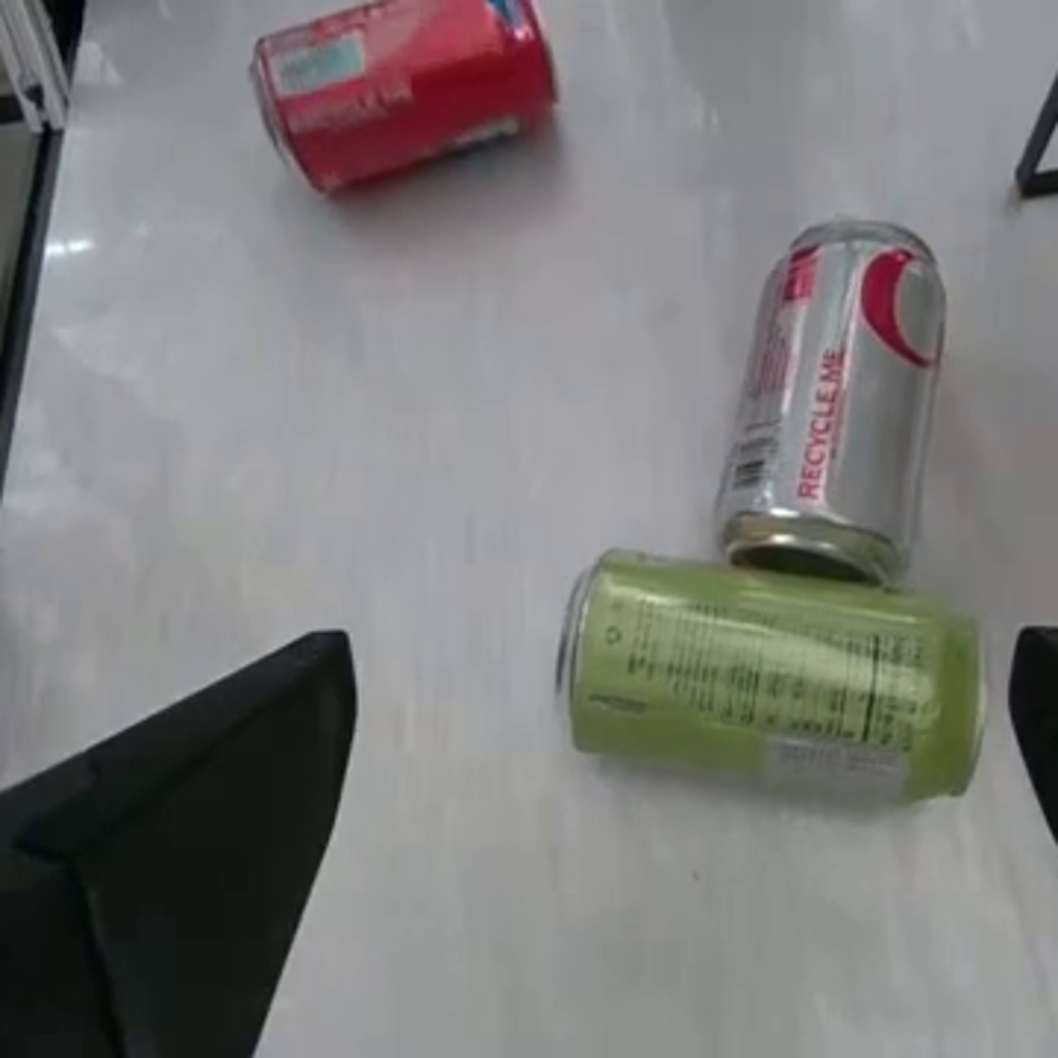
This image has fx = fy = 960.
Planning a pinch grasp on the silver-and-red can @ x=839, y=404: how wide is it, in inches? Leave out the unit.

2

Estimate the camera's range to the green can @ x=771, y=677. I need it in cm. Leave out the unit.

27

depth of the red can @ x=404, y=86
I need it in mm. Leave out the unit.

384

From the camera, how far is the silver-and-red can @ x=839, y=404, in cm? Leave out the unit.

30

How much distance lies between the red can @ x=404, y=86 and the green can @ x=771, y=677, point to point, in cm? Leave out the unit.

28

